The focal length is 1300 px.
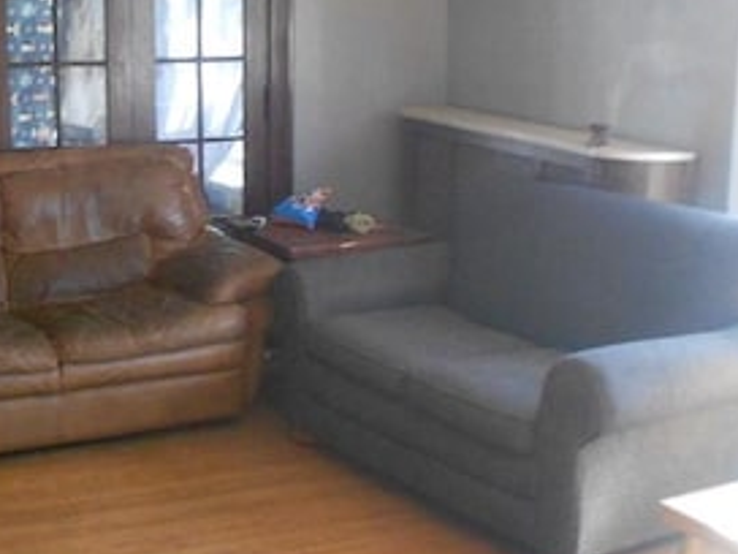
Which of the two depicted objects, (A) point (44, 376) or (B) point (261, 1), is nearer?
(A) point (44, 376)

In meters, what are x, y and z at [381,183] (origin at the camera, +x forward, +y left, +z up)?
(5.79, -0.05, 0.42)

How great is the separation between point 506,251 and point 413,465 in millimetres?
865

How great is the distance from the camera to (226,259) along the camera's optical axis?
4527 mm

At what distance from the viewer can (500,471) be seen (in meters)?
3.49

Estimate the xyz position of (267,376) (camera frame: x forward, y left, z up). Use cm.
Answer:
(499, 39, -38)

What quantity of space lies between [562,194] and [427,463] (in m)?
1.01

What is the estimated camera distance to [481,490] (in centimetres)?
357

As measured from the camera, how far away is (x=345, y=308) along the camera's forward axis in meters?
4.37

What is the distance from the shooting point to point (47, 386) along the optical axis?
4.10 metres

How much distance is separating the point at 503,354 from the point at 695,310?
22.7 inches

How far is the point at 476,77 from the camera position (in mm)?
5623

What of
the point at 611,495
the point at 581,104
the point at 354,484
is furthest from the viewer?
the point at 581,104

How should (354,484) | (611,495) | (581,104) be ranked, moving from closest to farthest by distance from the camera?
(611,495) < (354,484) < (581,104)

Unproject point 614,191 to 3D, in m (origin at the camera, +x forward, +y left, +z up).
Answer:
(4.41, -0.81, 0.29)

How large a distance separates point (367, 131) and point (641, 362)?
2643 millimetres

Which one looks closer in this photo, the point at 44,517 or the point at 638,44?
the point at 44,517

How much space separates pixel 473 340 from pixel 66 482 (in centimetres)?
134

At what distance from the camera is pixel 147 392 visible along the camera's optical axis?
14.1ft

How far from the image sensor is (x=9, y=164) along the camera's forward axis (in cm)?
477

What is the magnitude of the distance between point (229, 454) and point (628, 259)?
142 centimetres

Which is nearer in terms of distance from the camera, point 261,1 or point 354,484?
point 354,484

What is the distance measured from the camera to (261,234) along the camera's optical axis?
5.02 metres
